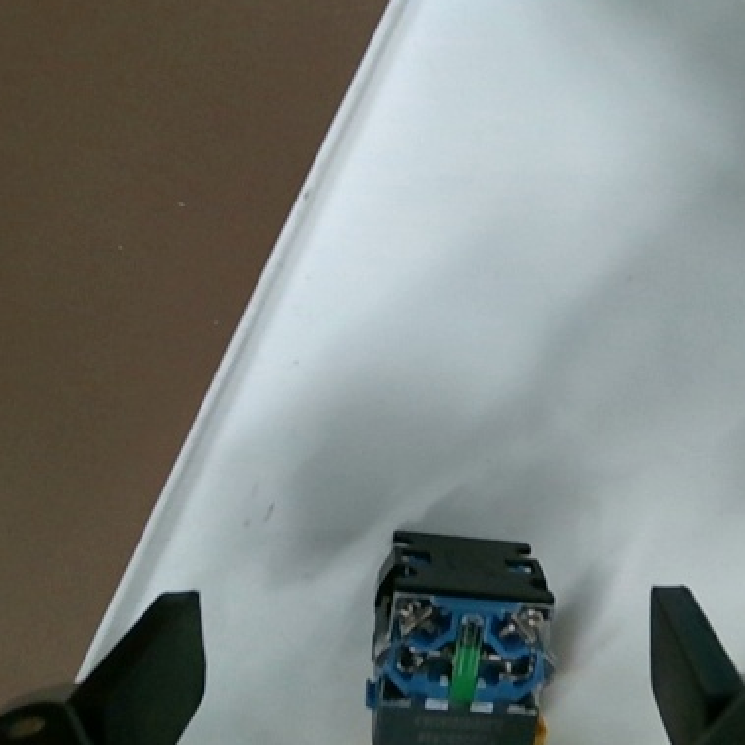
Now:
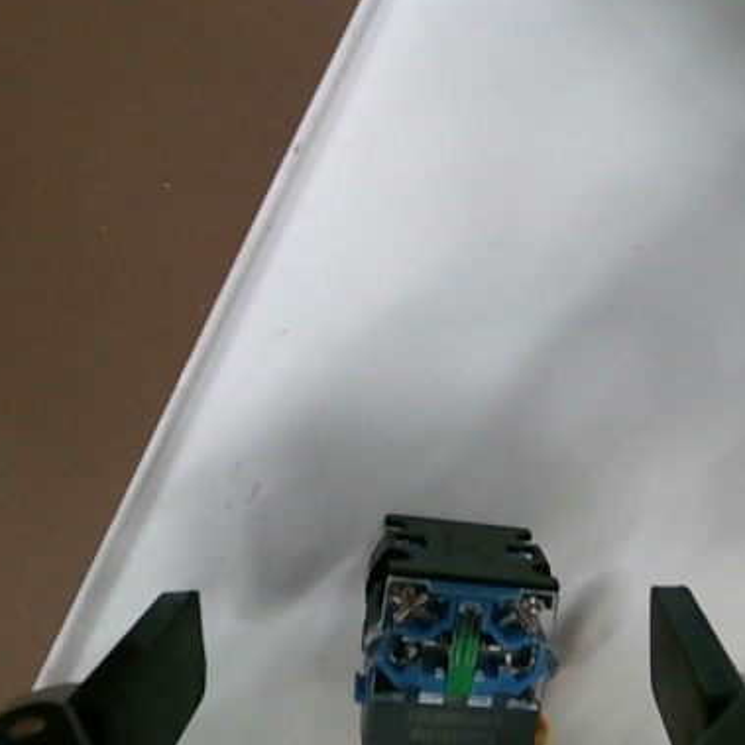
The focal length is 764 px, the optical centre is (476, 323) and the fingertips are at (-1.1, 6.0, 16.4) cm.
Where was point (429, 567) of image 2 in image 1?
[433, 582]
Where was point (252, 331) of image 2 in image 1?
[267, 362]
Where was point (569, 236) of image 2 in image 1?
[560, 263]
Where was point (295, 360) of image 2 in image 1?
[308, 386]
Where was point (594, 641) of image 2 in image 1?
[594, 642]
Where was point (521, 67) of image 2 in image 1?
[515, 111]
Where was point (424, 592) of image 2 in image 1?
[429, 606]
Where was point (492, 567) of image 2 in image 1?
[492, 581]
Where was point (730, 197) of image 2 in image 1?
[711, 218]
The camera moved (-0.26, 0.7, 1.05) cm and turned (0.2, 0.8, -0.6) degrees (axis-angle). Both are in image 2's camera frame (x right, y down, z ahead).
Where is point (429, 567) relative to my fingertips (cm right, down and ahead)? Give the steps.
Same point in image 1: (433, 582)
Lens distortion: small
With the camera's turn undone = (433, 582) rotated by (-0.2, -0.8, 0.6) degrees = (420, 585)
Disparity in y = 585 − 567 = 18 px
Pixels from centre = 585 − 323 = 262 px
Depth = (focal length × move down − pixels from centre × move ahead) ÷ disparity = (764 × 0.7 − 262 × 1.05) ÷ 18 = (534.8 − 275.1) ÷ 18 = 259.7 ÷ 18 = 14.4 cm
Right of the camera = (x − centre x) × depth ÷ focal length = (429 − 476) × 14.4 ÷ 764 = -0.9 cm
Down from the camera = (y − centre y) × depth ÷ focal length = (567 − 323) × 14.4 ÷ 764 = 4.6 cm
From the fingertips = (right, down, depth) − fingertips = (-0.9, 4.6, 14.4) − (-1.1, 6.0, 16.4) = (0.2, -1.4, -2.0) cm
Between the fingers? maybe
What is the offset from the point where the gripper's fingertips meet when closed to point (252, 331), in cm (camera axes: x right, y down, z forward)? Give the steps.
Same point in image 1: (267, 362)
Lens distortion: small
With the camera's turn undone = (267, 362) rotated by (-0.2, -0.8, 0.6) degrees = (255, 363)
Disparity in y = 363 − 331 = 32 px
Pixels from centre = 363 − 323 = 40 px
Depth = (focal length × move down − pixels from centre × move ahead) ÷ disparity = (764 × 0.7 − 40 × 1.05) ÷ 32 = (534.8 − 42) ÷ 32 = 492.8 ÷ 32 = 15.4 cm
Right of the camera = (x − centre x) × depth ÷ focal length = (252 − 476) × 15.4 ÷ 764 = -4.5 cm
Down from the camera = (y − centre y) × depth ÷ focal length = (331 − 323) × 15.4 ÷ 764 = 0.2 cm
From the fingertips = (right, down, depth) − fingertips = (-4.5, 0.2, 15.4) − (-1.1, 6.0, 16.4) = (-3.4, -5.8, -1.0) cm
Between the fingers? no
